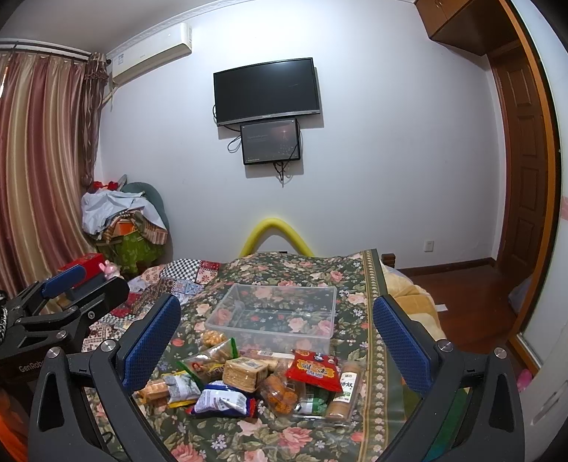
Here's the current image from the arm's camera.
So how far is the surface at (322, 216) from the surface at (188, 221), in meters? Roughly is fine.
approx. 1.05m
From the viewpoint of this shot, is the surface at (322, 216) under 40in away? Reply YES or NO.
NO
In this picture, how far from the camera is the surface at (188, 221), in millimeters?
approx. 1749mm
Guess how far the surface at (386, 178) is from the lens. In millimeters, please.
approx. 1499mm
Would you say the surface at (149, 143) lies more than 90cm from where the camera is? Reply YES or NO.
YES
